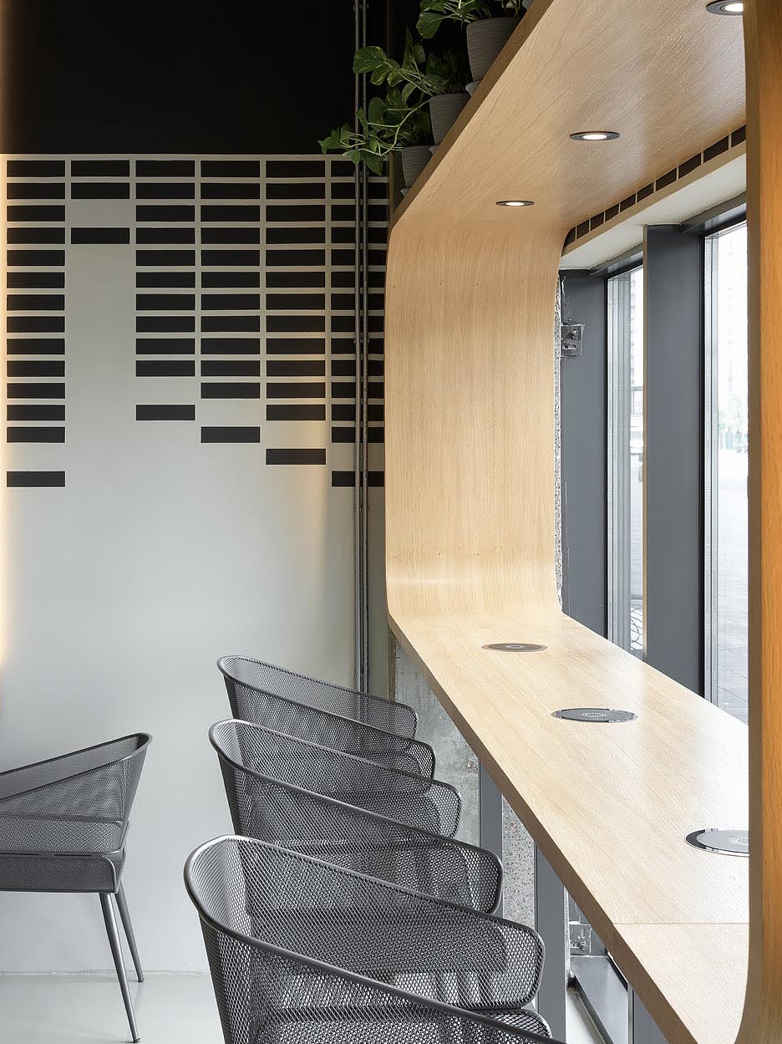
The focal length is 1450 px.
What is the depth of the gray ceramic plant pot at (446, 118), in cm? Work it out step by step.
Edges: (466, 92), (434, 144)
Real size ≈ 13.0 cm
Apparent size = √((466 − 434)² + (144 − 92)²) = 61 px
Distance from the camera = focal length × real size ÷ apparent size = 1450 × 13.0 ÷ 61 = 309.0 cm
